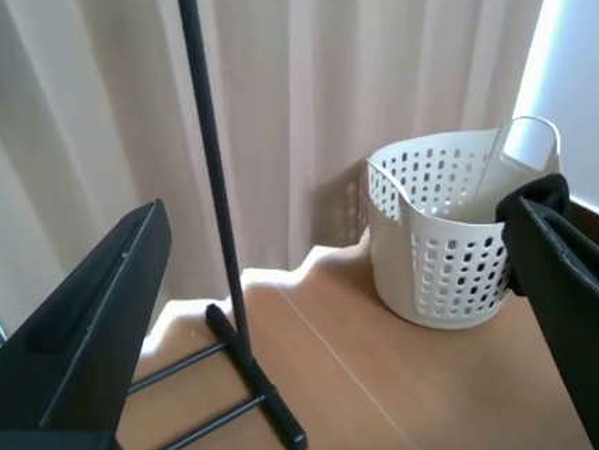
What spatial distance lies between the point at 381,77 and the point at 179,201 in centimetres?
51.1

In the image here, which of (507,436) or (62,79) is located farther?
(507,436)

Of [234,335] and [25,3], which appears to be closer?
[25,3]

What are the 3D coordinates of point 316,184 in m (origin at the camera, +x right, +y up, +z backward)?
(0.043, 0.099, -1.115)

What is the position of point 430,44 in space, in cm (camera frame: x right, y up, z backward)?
(29.9, 41.2, -104.2)

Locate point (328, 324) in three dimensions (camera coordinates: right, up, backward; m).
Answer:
(0.067, -0.229, -1.057)

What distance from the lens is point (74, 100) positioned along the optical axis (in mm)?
724

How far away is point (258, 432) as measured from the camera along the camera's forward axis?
84.8 cm

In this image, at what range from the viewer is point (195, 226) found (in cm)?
95.0

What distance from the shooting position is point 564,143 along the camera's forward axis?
1243 mm

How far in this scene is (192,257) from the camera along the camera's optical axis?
100.5cm

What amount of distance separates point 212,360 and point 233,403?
11.8 centimetres

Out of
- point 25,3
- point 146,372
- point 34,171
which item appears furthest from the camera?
point 146,372

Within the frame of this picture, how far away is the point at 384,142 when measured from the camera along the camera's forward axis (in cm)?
111.2

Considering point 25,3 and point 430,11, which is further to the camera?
point 430,11

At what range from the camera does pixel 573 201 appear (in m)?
1.266

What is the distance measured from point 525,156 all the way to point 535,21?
38.8 centimetres

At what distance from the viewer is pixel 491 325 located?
1033 mm

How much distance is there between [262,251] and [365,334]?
0.322 metres

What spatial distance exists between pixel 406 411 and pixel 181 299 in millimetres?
563

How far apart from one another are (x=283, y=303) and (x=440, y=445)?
1.547 ft

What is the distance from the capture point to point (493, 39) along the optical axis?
114.8 cm

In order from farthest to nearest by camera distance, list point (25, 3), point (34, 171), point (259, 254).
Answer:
point (259, 254)
point (34, 171)
point (25, 3)
